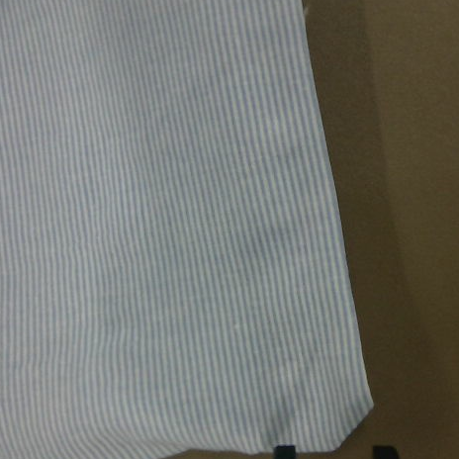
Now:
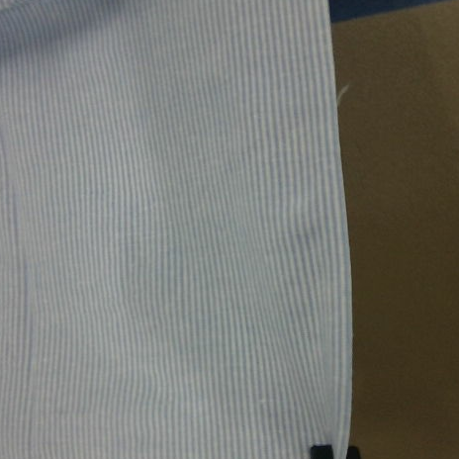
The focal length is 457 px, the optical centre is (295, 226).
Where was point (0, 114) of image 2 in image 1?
out of view
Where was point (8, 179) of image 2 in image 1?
out of view
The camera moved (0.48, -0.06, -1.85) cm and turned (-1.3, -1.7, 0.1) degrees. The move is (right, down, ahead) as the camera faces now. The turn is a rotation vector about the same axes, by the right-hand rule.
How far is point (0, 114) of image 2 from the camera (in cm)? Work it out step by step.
In image 1: out of view, so can't triangulate
Estimated depth ≈ 21.2 cm
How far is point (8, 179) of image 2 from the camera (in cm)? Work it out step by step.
In image 1: out of view, so can't triangulate
Estimated depth ≈ 21.3 cm
